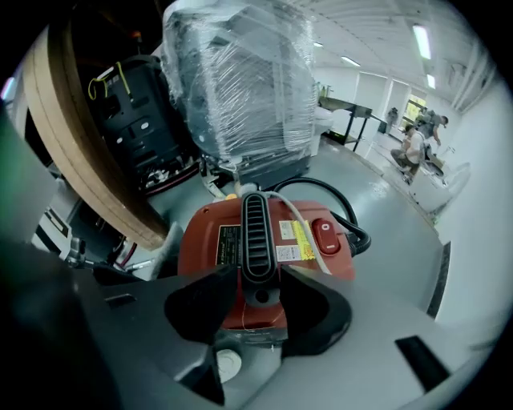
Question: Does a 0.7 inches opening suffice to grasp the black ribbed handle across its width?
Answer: No

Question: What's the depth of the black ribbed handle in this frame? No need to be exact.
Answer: 5 inches

